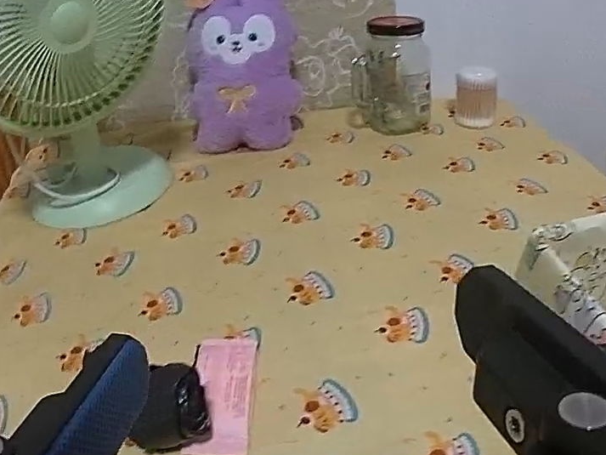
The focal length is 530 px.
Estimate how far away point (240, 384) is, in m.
0.303
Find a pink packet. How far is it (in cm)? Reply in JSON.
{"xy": [229, 396], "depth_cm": 29.3}
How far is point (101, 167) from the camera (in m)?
0.540
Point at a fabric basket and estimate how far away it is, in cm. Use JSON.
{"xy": [565, 269], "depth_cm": 24.4}
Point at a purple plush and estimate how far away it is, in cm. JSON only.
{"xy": [242, 73], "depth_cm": 59.8}
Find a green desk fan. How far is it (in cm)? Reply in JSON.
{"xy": [59, 22], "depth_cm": 35.9}
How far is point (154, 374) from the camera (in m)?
0.263
